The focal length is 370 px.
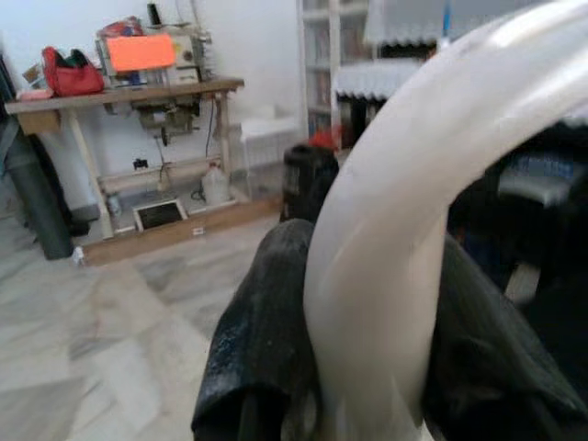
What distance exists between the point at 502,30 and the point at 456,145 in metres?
0.02

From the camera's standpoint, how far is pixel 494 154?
0.07m

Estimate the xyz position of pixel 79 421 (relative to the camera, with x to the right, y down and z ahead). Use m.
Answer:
(-0.542, 0.523, 0.946)

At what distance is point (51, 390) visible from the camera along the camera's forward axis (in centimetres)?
103.2

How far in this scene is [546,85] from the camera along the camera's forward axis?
0.208 ft

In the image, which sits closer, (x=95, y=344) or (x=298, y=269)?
(x=298, y=269)

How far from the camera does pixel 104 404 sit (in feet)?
3.22

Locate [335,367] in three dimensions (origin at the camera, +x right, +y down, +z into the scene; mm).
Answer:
(7, 25, 60)

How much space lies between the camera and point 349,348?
0.192ft

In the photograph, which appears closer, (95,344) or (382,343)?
(382,343)

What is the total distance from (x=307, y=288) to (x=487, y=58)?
0.05 m

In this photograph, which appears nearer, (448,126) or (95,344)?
(448,126)

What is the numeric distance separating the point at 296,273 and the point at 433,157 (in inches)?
1.28

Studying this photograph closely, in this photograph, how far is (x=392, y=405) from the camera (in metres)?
0.06

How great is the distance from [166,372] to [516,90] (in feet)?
3.84

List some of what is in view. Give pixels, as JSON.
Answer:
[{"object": "orange panel", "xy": [140, 51]}]

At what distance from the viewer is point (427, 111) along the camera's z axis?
68 mm

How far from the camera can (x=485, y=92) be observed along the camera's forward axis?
6.5 cm
